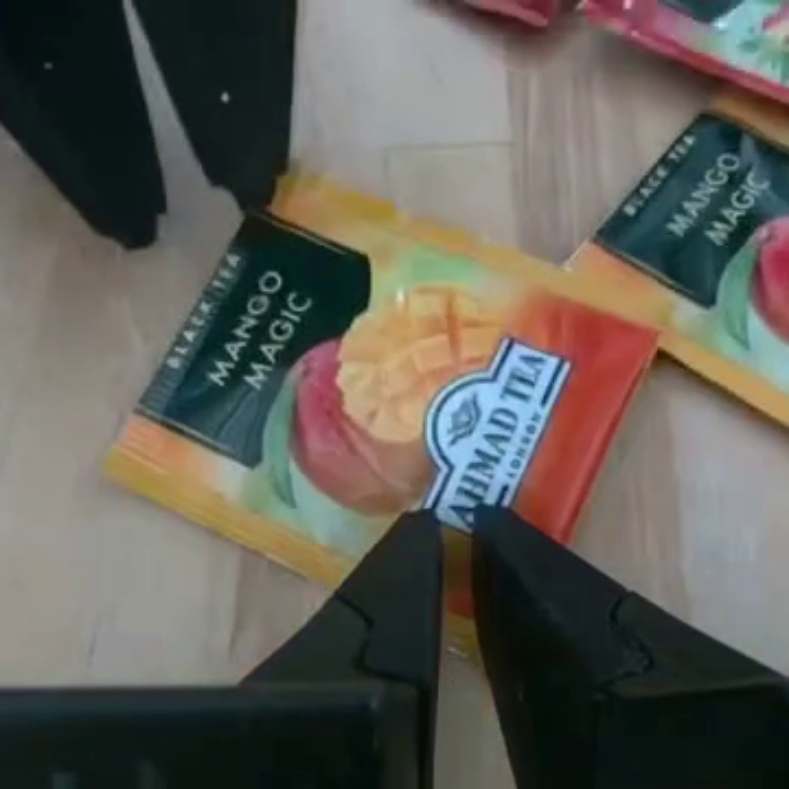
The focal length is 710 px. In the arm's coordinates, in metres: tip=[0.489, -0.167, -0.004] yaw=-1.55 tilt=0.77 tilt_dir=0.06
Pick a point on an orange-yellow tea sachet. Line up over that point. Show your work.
Orange-yellow tea sachet: pixel (399, 375)
Where the gripper would land: (448, 525)
Error right in the picture ~ -0.007 m
Error up in the picture ~ 0.023 m
Picture right, in the arm's axes = (cos(yaw), sin(yaw)) = (cos(-1.55), sin(-1.55)) = (0.021, -1.000)
Picture up, in the arm's axes = (-sin(yaw), cos(yaw)) = (1.000, 0.021)
Move = error right * picture right + error up * picture up = -0.007 * (0.021, -1.000) + 0.023 * (1.000, 0.021) = (0.023, 0.007) m
Target = tip + move = (0.489, -0.167) + (0.023, 0.007) = (0.512, -0.160) m
Distance to move = sqrt(0.023**2 + 0.007**2) = 0.024 m
Lined up already (within 0.02 m)? 0.024 >= 0.02, so no
